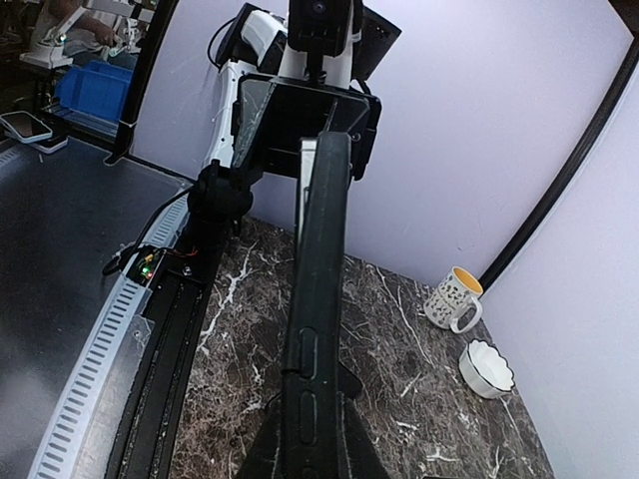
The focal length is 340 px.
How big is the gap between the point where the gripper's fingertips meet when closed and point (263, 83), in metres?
0.18

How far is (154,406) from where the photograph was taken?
1.014 ft

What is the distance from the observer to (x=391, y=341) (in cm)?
59.3

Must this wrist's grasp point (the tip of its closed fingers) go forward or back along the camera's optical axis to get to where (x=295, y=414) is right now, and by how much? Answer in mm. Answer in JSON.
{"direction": "back", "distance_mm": 30}

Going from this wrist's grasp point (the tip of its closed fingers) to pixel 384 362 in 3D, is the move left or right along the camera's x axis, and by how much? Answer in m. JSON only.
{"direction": "right", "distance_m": 0.125}

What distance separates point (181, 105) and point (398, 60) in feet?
1.49

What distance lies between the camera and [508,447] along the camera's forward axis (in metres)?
0.48

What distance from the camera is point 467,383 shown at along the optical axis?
58.1cm

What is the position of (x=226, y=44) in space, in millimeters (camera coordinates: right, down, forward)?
(-136, -318, 482)

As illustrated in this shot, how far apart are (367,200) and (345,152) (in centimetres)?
68.2

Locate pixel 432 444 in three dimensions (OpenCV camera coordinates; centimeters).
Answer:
(18.4, 30.6, 42.8)

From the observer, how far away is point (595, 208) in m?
0.64

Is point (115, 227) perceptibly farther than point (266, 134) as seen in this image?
Yes

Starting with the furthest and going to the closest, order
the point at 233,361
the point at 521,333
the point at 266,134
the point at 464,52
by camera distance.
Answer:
the point at 521,333, the point at 464,52, the point at 233,361, the point at 266,134

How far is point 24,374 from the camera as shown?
9.72 inches

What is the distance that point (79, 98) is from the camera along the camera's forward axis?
2.259ft

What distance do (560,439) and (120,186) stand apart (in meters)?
1.05

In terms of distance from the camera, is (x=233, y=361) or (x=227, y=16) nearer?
(x=233, y=361)

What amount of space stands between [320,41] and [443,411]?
1.840 feet

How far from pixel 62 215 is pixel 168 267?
0.20m

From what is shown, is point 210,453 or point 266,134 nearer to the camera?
point 266,134

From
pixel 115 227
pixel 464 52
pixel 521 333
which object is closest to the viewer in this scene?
pixel 115 227

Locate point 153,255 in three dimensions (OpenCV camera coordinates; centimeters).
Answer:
(-23.9, 2.4, 48.4)

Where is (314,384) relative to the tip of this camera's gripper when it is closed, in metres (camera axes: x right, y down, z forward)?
(0.000, -0.022, -0.028)

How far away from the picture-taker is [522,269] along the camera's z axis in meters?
0.82

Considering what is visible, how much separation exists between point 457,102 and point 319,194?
2.325 ft

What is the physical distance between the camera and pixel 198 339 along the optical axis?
0.41 meters
